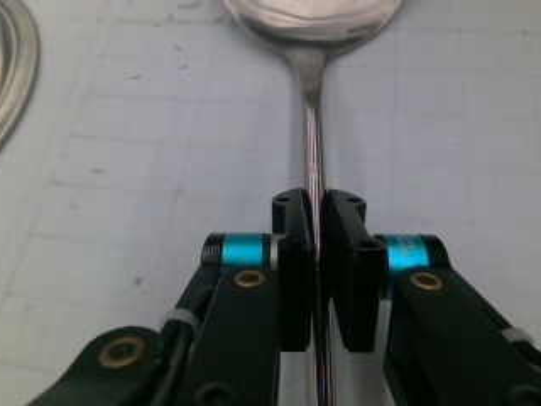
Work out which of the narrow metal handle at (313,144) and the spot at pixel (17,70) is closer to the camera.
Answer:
The narrow metal handle at (313,144).
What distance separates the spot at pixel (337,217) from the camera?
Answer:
88mm.
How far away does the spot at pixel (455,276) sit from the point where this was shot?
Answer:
73mm.
